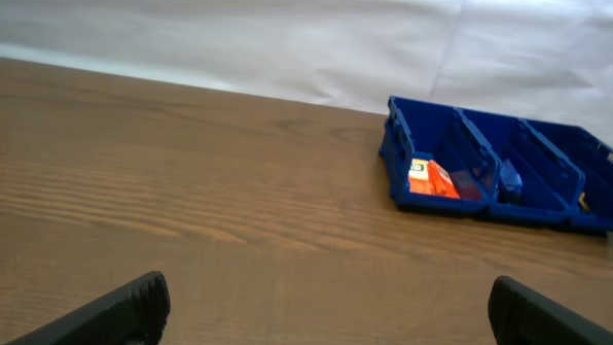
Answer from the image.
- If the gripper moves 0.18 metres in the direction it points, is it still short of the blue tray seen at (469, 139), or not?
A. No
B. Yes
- B.
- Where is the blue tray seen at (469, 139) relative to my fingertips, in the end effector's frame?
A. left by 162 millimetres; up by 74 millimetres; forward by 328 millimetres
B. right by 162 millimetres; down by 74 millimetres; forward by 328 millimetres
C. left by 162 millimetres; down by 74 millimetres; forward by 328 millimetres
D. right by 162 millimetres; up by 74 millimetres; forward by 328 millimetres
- B.
